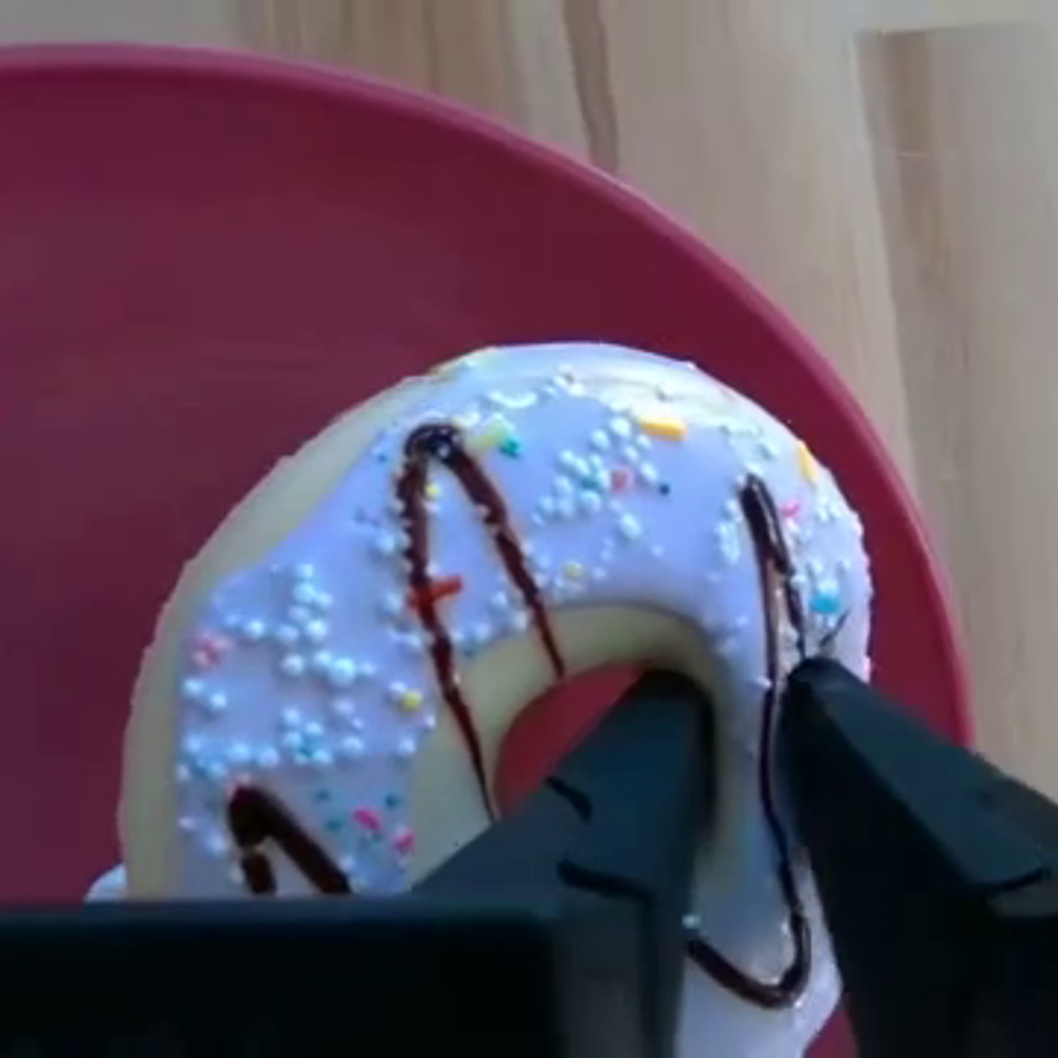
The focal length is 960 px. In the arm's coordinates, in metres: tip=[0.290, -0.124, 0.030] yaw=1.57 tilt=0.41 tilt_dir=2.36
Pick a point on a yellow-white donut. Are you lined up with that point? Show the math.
Yellow-white donut: at (559, 515)
Where the gripper would land: (654, 634)
Gap right in the picture: about -0.024 m
Gap up in the picture: about 0.022 m
Picture right, in the arm's axes = (cos(yaw), sin(yaw)) = (cos(1.57), sin(1.57)) = (0.001, 1.000)
Picture up, in the arm's axes = (-sin(yaw), cos(yaw)) = (-1.000, 0.001)
Move = gap right * picture right + gap up * picture up = -0.024 * (0.001, 1.000) + 0.022 * (-1.000, 0.001) = (-0.022, -0.024) m
Goal = tip + move = (0.290, -0.124) + (-0.022, -0.024) = (0.268, -0.148) m
Distance to move = sqrt((-0.022)^2 + (-0.024)^2) = 0.033 m
Lined up (within 0.02 m)? 0.033 >= 0.02, so no
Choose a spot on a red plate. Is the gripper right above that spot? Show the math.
Red plate: at (80, 260)
Where the gripper would land: (654, 634)
Gap right in the picture: about -0.074 m
Gap up in the picture: about 0.051 m
Picture right, in the arm's axes = (cos(yaw), sin(yaw)) = (cos(1.57), sin(1.57)) = (0.001, 1.000)
Picture up, in the arm's axes = (-sin(yaw), cos(yaw)) = (-1.000, 0.001)
Move = gap right * picture right + gap up * picture up = -0.074 * (0.001, 1.000) + 0.051 * (-1.000, 0.001) = (-0.051, -0.074) m
Goal = tip + move = (0.290, -0.124) + (-0.051, -0.074) = (0.239, -0.198) m
Distance to move = sqrt((-0.051)^2 + (-0.074)^2) = 0.090 m
Lined up (within 0.02 m)? 0.090 >= 0.02, so no
